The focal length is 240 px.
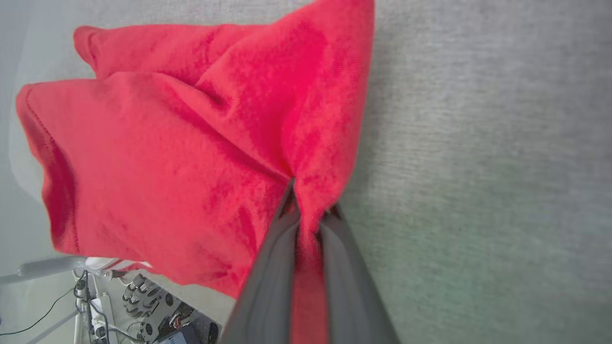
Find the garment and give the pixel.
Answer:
(167, 144)

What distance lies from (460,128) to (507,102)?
0.73 inches

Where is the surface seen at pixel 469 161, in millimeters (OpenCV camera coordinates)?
(67, -3, 93)

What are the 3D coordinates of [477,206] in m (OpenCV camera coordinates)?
(0.070, 0.015, 0.093)

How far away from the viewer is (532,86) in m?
0.084

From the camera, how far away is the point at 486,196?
3.60 inches

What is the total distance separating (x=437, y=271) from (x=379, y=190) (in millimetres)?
43

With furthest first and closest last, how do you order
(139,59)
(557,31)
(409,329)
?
(139,59) → (409,329) → (557,31)

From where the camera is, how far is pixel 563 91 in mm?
80

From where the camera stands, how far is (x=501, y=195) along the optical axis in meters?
0.089

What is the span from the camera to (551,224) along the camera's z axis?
0.274 feet

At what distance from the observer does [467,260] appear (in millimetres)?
95

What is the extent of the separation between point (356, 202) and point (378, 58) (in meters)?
0.068

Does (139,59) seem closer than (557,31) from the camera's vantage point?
No

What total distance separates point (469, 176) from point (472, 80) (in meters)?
0.039

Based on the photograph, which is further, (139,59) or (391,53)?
(139,59)

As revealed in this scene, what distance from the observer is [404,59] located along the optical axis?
0.332ft

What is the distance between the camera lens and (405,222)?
4.11 inches
